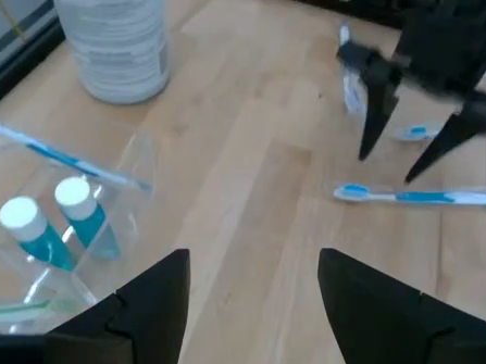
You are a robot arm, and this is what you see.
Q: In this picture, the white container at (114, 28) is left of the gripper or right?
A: left
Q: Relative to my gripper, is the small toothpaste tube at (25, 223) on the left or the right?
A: Looks like left.
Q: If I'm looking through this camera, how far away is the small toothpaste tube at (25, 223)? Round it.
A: Somewhere near 21 cm.
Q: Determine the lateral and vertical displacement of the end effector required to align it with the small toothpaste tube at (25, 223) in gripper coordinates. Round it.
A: It's 13 cm left and 3 cm down.
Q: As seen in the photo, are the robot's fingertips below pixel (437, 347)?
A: No.
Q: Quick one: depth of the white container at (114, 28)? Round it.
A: 32 cm, roughly.
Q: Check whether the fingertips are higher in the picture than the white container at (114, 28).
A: No.
